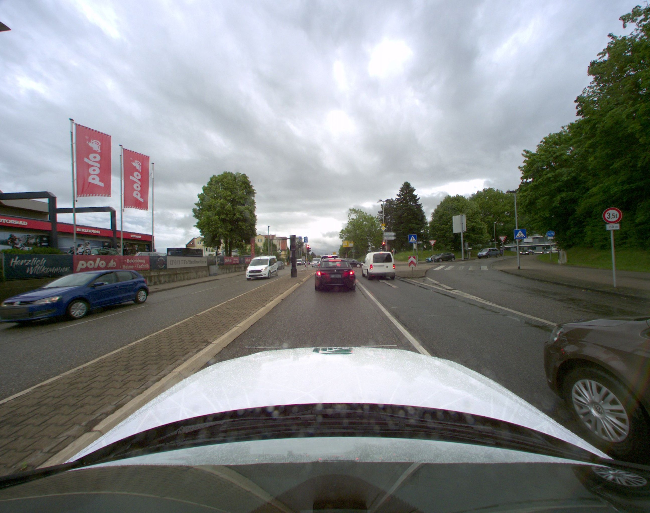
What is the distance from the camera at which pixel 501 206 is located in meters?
64.4

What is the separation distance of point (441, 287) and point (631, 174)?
52.3 feet

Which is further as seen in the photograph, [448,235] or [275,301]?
[448,235]

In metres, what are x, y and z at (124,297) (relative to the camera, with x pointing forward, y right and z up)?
(8.90, -7.50, -1.54)

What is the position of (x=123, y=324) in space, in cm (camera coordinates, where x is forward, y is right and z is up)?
(617, -524, -174)

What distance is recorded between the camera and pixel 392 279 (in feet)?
51.5

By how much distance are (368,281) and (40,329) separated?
13166mm

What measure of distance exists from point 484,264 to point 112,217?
47377 mm

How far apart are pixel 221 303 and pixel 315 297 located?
3301mm

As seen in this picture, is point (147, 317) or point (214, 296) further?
point (214, 296)

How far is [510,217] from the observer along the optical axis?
2735 inches

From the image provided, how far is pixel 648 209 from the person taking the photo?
586 inches

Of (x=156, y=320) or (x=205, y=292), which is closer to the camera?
(x=156, y=320)

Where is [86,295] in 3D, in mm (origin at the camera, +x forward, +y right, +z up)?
(7695, -7691, -1277)

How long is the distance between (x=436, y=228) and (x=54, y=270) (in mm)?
61403

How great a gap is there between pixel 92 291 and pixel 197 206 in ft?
126

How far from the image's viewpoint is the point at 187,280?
67.1 ft

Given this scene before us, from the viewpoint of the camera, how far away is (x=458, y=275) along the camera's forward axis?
1639 cm

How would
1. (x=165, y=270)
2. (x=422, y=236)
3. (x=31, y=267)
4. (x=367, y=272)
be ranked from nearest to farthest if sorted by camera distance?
(x=31, y=267), (x=367, y=272), (x=165, y=270), (x=422, y=236)

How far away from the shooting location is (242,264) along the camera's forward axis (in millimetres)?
36527

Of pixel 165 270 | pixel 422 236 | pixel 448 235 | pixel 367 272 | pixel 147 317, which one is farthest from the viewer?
pixel 422 236

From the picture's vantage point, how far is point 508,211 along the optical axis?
2542 inches

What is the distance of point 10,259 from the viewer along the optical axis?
9.58m
